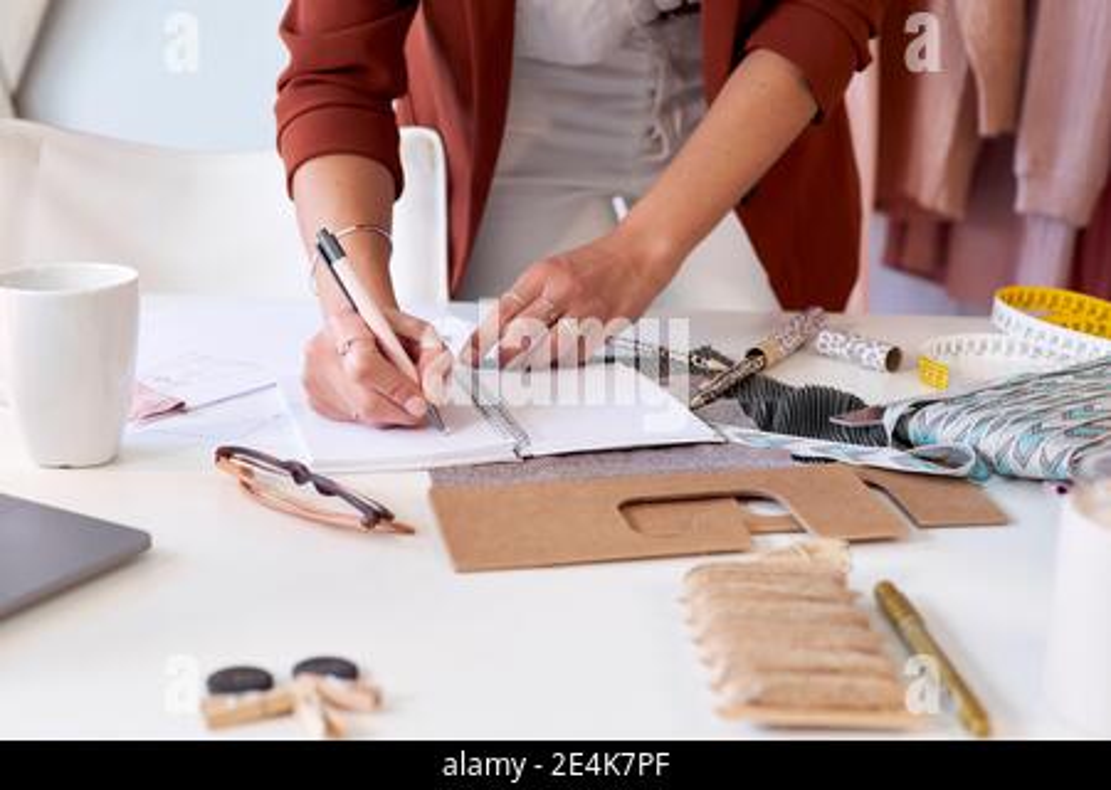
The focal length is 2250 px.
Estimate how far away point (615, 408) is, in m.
1.48
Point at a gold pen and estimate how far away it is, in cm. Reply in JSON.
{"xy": [934, 650], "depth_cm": 113.4}
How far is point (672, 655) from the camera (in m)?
1.14
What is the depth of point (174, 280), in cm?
204.2
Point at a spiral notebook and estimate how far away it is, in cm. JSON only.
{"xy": [507, 420], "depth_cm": 145.1}
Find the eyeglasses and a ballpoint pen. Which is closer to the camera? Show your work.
Eyeglasses: pixel (295, 499), depth ~ 130.8 cm
Ballpoint pen: pixel (369, 312), depth ~ 151.3 cm
Depths: 130.8 < 151.3
Closer: eyeglasses
